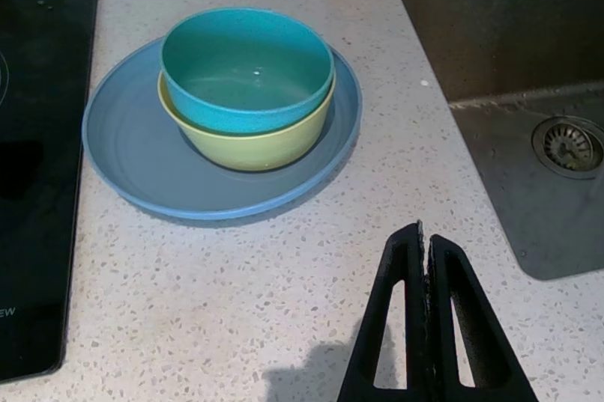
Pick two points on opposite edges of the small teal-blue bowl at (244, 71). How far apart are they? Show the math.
Real size ≈ 11.2 cm
Edge pixels: (163, 71), (333, 71)
Size in the image = 333 - 163 = 170 px
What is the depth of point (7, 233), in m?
0.321
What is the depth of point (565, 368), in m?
0.290
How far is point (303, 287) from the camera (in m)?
0.311
